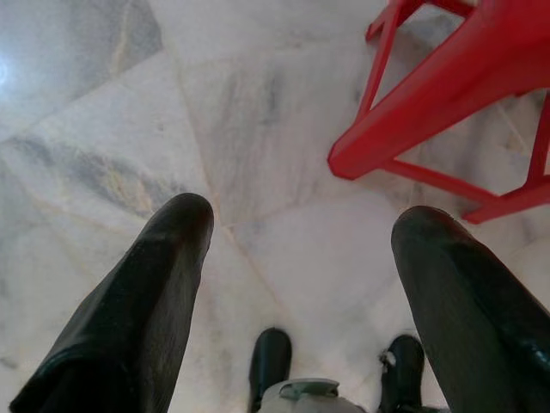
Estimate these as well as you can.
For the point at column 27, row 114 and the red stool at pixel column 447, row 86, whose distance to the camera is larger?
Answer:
The point at column 27, row 114
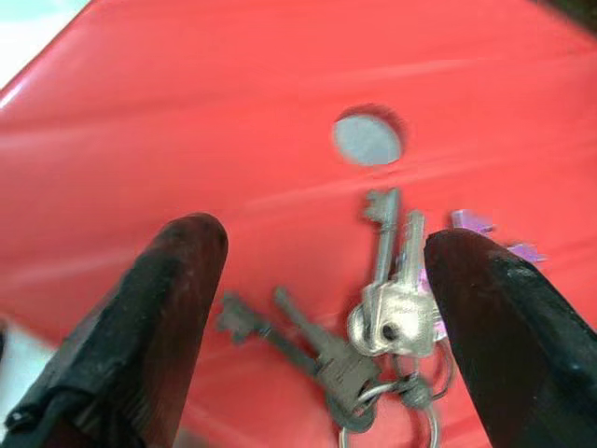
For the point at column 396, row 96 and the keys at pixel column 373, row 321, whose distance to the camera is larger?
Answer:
The point at column 396, row 96
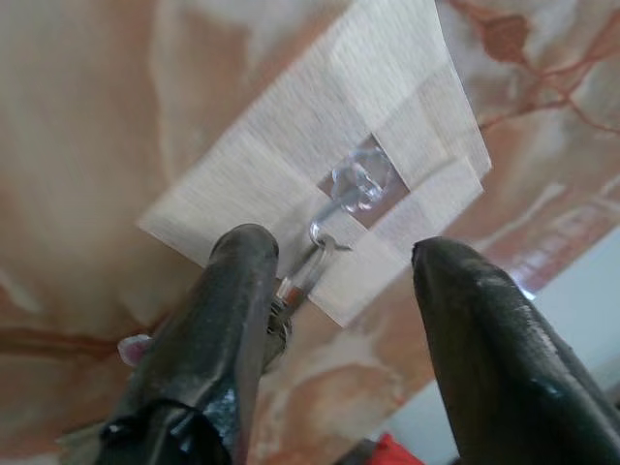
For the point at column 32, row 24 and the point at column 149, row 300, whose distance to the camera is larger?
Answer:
The point at column 149, row 300
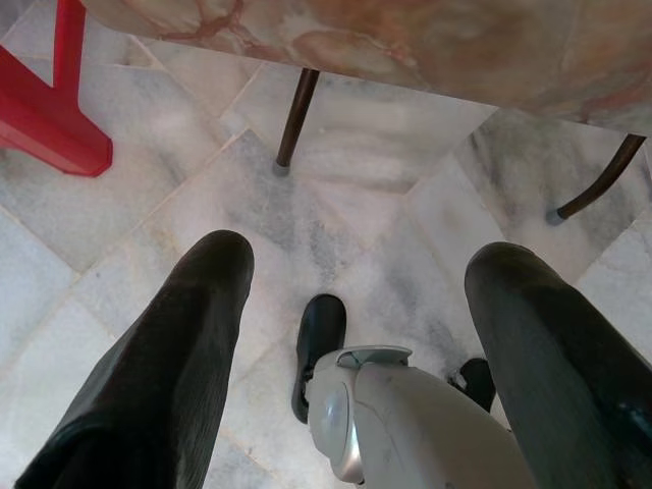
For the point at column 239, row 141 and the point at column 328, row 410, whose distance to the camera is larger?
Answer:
The point at column 239, row 141
